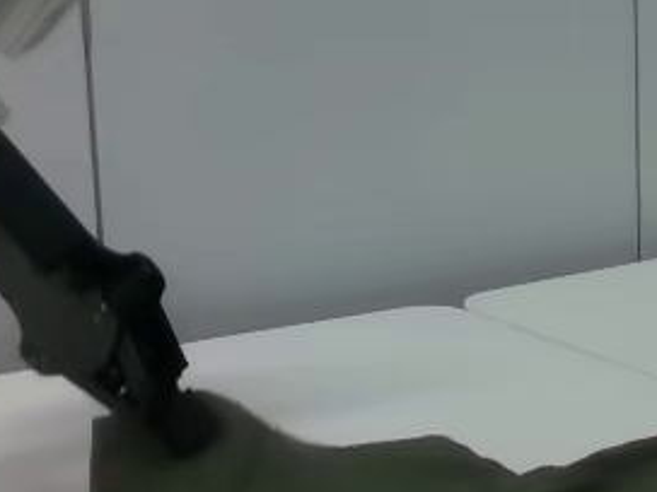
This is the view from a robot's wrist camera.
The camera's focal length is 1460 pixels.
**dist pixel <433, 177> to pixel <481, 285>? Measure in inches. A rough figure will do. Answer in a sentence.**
Going straight from pixel <433, 177> to pixel <481, 285> covers 3 inches.

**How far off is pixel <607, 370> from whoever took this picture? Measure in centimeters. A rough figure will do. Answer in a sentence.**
Pixel <607, 370> sits 77 centimeters from the camera.

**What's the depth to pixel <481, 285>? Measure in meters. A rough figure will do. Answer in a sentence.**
The distance between the lens and pixel <481, 285> is 1.01 meters.

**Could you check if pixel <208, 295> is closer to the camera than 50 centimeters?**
No

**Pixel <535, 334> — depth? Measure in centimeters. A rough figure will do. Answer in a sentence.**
The distance from the camera to pixel <535, 334> is 85 centimeters.

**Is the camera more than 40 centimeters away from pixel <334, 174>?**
Yes

